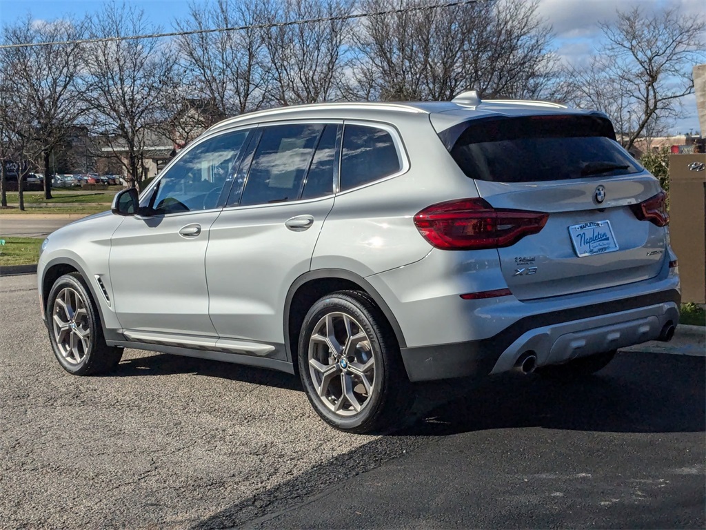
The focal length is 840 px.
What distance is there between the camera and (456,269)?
4.08 metres

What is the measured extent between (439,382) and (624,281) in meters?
1.18

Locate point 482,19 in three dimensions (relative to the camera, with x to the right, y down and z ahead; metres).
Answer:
(5.29, -10.03, 34.22)

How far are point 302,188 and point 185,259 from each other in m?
1.04

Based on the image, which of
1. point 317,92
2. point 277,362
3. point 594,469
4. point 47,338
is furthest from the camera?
point 317,92

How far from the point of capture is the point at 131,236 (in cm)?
593

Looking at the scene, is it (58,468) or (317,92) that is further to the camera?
(317,92)

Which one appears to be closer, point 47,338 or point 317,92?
point 47,338

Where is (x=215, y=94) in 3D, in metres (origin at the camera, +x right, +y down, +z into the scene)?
(-5.88, -7.27, 35.75)

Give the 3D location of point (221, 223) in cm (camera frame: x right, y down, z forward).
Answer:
(-83, -26, 530)

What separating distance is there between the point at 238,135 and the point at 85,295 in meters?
1.80

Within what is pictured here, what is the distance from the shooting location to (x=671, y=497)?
368 cm

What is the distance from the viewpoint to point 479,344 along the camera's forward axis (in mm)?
4105

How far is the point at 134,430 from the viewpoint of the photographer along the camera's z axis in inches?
193

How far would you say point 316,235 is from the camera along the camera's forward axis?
4.70 m

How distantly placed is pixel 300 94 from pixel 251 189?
3050 centimetres

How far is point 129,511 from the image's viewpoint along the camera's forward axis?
146 inches

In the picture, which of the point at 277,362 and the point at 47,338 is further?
the point at 47,338

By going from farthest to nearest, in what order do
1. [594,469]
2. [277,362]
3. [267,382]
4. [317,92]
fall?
[317,92] > [267,382] > [277,362] > [594,469]

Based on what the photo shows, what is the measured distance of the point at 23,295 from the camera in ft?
35.9

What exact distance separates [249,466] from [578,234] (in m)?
2.08

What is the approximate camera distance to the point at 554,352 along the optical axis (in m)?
4.25

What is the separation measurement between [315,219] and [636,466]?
2.13 metres
